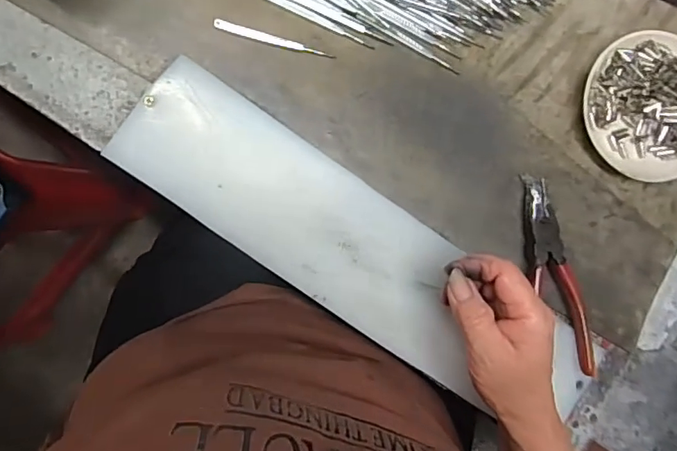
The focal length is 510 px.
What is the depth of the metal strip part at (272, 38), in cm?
38.6
